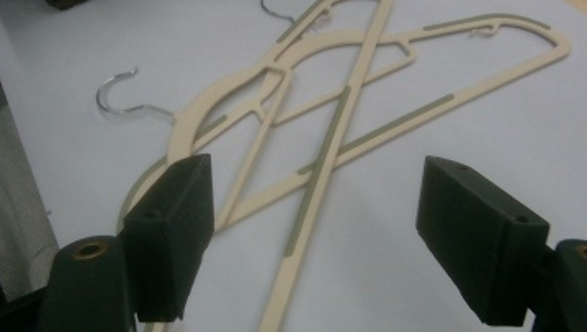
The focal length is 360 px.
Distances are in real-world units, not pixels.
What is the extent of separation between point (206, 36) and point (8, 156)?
21.3 cm

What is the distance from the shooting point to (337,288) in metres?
0.232

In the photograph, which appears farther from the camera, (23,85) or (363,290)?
(23,85)

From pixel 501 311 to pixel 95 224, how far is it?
25.0 cm

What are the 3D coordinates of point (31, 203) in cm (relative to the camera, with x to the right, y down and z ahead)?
(-22.6, 3.2, 29.9)

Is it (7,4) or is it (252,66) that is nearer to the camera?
(252,66)

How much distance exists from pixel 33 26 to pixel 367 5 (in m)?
0.330

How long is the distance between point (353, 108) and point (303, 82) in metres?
0.050

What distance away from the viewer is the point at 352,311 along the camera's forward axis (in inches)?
8.89

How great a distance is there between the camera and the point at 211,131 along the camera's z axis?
281 mm

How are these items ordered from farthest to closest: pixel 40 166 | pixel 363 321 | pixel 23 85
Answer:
pixel 23 85, pixel 40 166, pixel 363 321

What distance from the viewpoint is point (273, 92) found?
30.2 centimetres

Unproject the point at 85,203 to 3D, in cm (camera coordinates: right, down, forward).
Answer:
(-15.1, 2.7, 25.4)

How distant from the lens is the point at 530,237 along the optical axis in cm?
7.0

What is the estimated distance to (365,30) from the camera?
0.337 meters

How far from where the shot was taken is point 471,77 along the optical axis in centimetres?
31.2

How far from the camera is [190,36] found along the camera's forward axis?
33.0 cm

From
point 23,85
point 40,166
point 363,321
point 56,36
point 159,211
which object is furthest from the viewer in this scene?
point 56,36

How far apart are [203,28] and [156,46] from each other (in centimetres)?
4.8

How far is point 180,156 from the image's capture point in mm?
269

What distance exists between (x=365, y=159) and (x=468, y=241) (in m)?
0.195

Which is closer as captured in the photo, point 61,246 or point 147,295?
point 147,295

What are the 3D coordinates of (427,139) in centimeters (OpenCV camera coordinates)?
(10.6, -2.1, 28.3)
